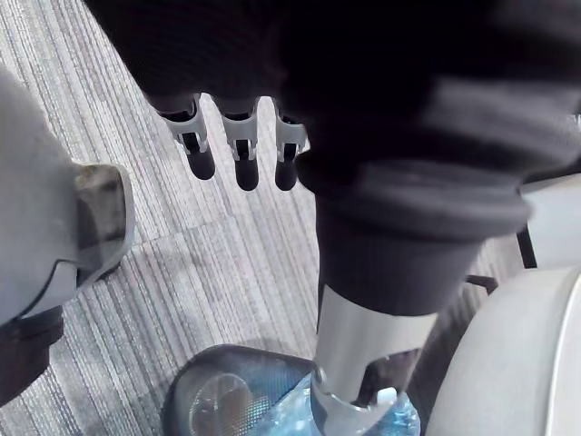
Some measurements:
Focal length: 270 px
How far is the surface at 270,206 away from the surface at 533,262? roughly 144.4 cm
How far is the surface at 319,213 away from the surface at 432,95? roughly 3.6 cm
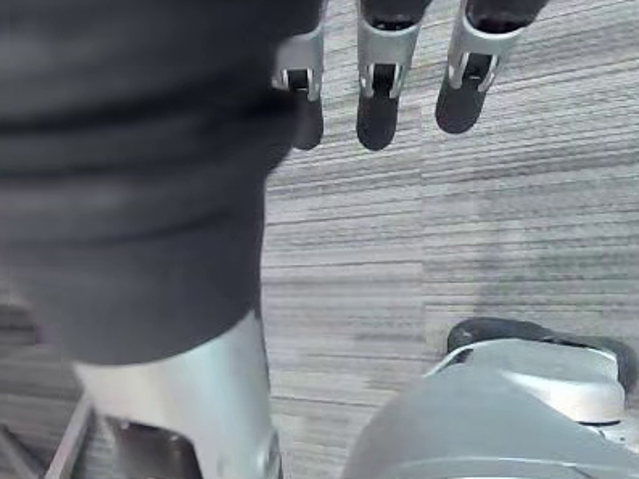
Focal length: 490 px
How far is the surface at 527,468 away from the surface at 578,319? roughly 43.1 cm
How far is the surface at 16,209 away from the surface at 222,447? roughly 3.9 cm
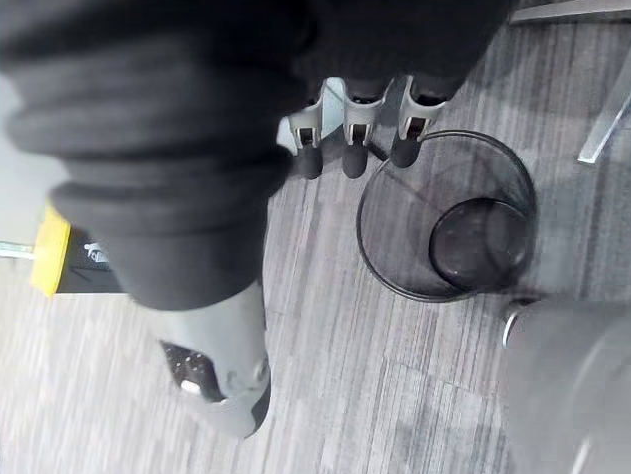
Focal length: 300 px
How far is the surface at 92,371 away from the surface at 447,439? roughly 181.6 cm
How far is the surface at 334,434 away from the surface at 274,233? roughly 53.3 cm
